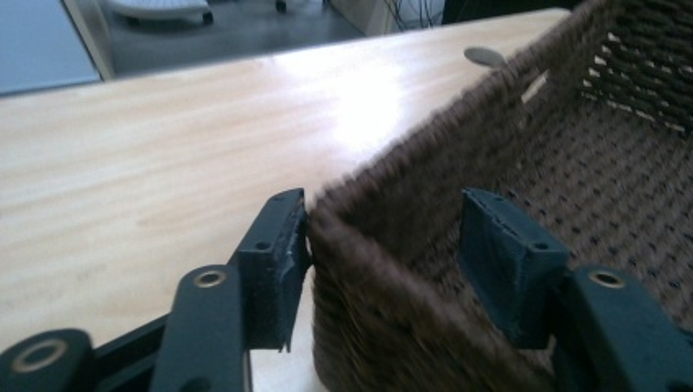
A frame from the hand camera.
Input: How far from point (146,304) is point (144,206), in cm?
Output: 7.3 centimetres
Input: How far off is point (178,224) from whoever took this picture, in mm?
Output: 229 millimetres
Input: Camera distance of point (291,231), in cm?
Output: 8.4 centimetres
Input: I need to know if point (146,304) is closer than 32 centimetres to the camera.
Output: Yes
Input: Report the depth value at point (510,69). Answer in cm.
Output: 18.2 centimetres
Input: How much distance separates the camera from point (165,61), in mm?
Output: 1441 millimetres
